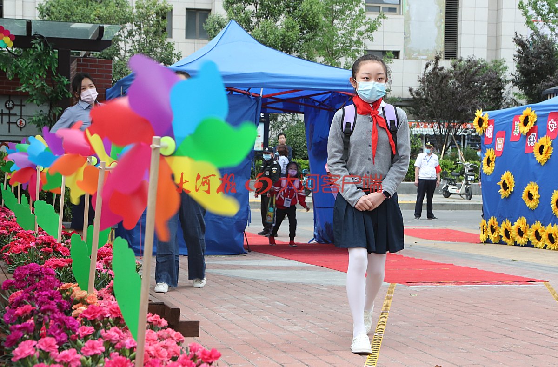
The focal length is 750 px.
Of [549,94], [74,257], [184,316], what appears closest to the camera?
[74,257]

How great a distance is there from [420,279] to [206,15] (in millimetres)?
34114

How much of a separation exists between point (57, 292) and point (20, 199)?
16.3 feet

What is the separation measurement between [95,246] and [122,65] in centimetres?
2499

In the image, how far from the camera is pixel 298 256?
10008 mm

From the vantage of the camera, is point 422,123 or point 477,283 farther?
point 422,123

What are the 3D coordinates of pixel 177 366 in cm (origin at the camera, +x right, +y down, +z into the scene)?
(-35, 63, 260)

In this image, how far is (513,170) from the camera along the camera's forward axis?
1157cm

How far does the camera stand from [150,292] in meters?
5.18

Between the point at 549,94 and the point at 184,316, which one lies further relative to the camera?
the point at 549,94

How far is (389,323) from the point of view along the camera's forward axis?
17.6 ft

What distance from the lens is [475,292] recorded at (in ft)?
22.6

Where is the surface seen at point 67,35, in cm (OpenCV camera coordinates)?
(-298, -209, 1060)

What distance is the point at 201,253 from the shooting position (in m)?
6.90

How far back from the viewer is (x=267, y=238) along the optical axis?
12898 mm

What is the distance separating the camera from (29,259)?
199 inches

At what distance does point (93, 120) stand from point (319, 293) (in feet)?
14.3

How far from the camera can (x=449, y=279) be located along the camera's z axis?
25.2ft

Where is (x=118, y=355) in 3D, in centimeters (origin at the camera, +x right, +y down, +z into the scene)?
(-59, 63, 275)

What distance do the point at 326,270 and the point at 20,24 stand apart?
5.61 m

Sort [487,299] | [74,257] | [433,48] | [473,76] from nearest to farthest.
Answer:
[74,257]
[487,299]
[473,76]
[433,48]

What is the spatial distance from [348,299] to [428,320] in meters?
1.19

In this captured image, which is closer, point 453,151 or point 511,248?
point 511,248
